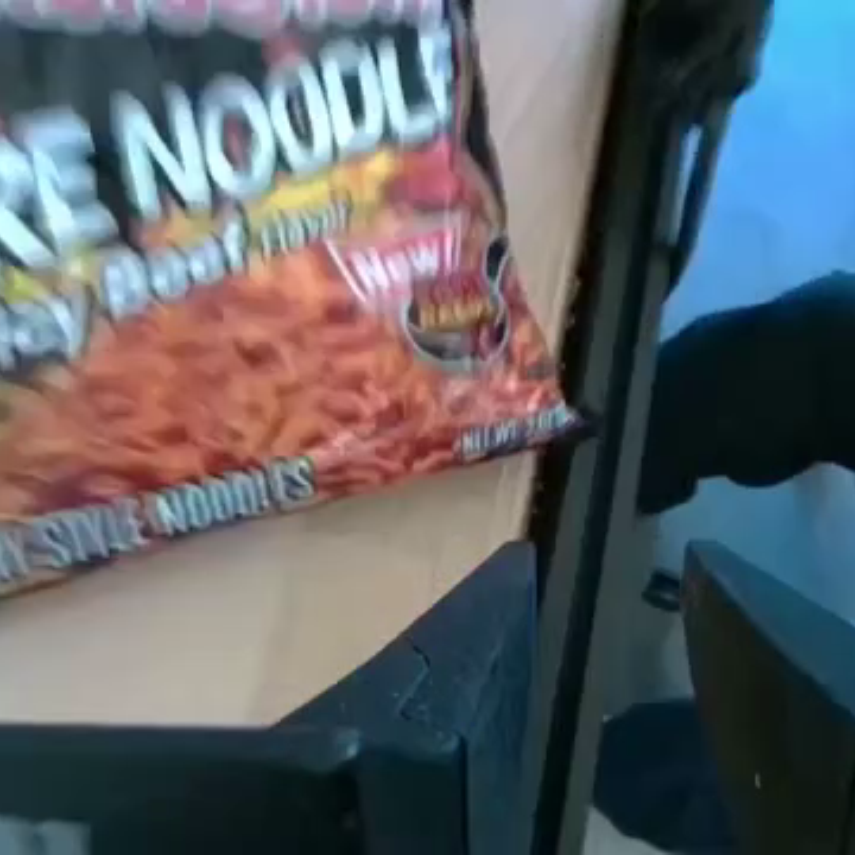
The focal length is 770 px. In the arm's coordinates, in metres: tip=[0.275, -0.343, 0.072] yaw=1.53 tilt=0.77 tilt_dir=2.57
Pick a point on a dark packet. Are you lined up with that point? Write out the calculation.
Dark packet: at (181, 307)
Where the gripper would land if it went straight down: (425, 608)
Offset right in the picture ≈ -0.060 m
Offset up in the picture ≈ 0.047 m
Picture right, in the arm's axes = (cos(yaw), sin(yaw)) = (cos(1.53), sin(1.53)) = (0.041, 0.999)
Picture up, in the arm's axes = (-sin(yaw), cos(yaw)) = (-0.999, 0.041)
Move = offset right × picture right + offset up × picture up = -0.060 × (0.041, 0.999) + 0.047 × (-0.999, 0.041) = (-0.049, -0.058) m
Target = tip + move = (0.275, -0.343) + (-0.049, -0.058) = (0.226, -0.401) m
Distance to move = √((-0.049)² + (-0.058)²) = 0.076 m
Lined up (within 0.02 m)? 0.076 ≥ 0.02, so no
